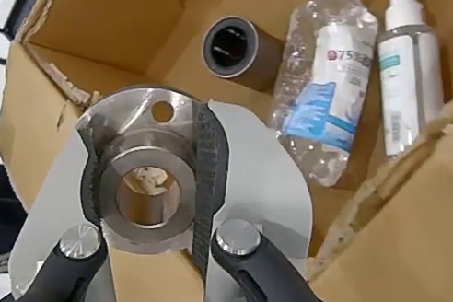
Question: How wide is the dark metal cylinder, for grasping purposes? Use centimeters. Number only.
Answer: 4.6

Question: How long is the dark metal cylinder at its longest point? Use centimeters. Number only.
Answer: 6.6

